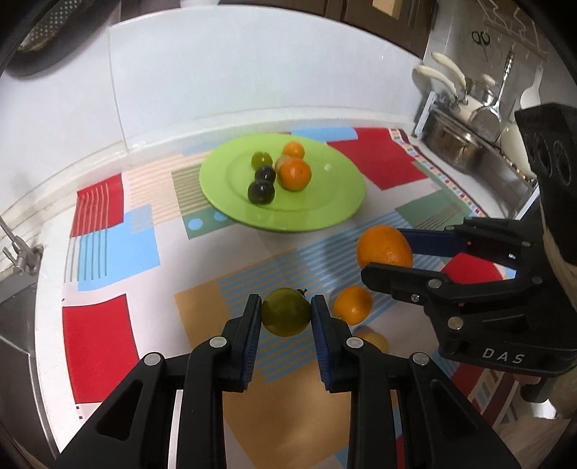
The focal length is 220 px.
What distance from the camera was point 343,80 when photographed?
1.087ft

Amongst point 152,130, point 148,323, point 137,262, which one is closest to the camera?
point 148,323

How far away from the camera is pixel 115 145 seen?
229 millimetres

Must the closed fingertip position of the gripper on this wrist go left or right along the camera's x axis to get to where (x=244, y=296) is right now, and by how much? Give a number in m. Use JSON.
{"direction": "left", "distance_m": 0.035}

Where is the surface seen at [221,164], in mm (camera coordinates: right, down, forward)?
(-87, -108, 276)

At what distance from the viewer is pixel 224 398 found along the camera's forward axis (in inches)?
5.11

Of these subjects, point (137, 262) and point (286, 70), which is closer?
point (137, 262)

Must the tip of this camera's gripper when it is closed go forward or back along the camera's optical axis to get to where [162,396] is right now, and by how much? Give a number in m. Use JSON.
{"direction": "back", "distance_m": 0.076}

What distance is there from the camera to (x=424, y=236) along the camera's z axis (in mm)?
131

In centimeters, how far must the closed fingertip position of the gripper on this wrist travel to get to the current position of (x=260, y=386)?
7.3

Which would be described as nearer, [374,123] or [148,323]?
[148,323]

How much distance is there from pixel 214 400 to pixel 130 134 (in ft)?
1.124

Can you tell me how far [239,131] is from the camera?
317 mm

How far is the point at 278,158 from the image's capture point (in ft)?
0.927

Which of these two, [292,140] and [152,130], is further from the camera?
[292,140]

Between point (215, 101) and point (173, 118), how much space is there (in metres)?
0.068

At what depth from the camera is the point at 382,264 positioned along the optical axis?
0.119 meters

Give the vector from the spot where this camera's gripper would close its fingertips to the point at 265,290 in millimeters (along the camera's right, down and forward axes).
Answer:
(-17, 5, 60)

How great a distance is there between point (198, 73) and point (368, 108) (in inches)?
14.74

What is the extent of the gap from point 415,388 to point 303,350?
0.388 feet

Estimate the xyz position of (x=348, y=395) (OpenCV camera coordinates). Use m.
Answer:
(0.049, 0.117, 0.139)

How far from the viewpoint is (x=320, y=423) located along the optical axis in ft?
0.408

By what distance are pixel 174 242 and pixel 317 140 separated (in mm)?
304

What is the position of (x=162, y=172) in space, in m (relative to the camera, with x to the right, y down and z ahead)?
(-0.176, -0.104, 0.269)

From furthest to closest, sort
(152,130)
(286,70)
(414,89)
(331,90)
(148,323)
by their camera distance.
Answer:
(414,89)
(331,90)
(286,70)
(152,130)
(148,323)

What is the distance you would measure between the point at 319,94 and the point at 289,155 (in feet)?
0.552

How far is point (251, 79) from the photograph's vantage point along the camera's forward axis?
0.874ft
